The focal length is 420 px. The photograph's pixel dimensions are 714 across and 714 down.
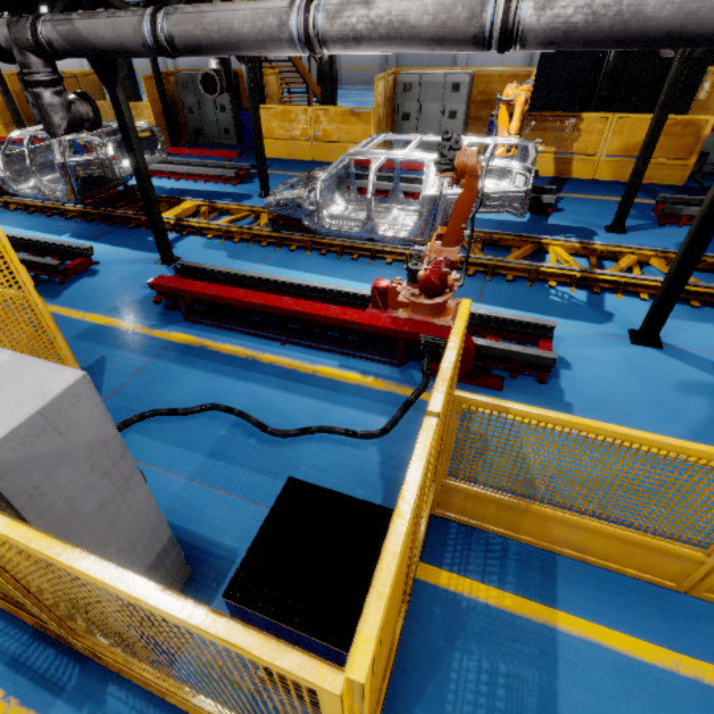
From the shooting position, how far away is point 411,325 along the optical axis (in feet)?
17.1

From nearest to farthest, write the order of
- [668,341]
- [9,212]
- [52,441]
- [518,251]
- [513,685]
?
[52,441]
[513,685]
[668,341]
[518,251]
[9,212]

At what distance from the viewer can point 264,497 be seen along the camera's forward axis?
13.2ft

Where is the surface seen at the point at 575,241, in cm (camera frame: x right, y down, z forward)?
(392, -207, 790)

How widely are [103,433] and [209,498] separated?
6.44ft

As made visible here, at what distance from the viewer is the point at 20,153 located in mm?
10026

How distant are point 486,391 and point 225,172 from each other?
982cm

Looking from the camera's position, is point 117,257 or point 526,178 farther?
point 117,257

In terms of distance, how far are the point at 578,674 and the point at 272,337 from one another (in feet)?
15.6

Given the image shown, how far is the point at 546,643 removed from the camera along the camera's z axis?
3.11 meters

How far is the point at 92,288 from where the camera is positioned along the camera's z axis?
7.24 metres

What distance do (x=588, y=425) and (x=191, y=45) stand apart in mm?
5868

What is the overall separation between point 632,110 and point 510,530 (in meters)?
17.8

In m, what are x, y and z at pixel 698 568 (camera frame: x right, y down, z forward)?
(2.46, 1.54, 3.19)

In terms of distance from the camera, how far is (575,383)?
5.29 meters

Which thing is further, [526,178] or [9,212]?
[9,212]

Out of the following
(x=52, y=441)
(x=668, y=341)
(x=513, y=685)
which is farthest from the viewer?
(x=668, y=341)

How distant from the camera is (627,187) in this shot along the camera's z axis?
8304 millimetres

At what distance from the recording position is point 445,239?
5.30 meters

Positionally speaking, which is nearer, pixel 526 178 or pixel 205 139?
pixel 526 178

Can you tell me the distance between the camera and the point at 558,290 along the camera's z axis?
23.0 ft

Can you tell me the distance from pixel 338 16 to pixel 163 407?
4649 millimetres

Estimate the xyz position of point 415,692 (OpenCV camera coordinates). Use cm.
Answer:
(39, 227, 287)
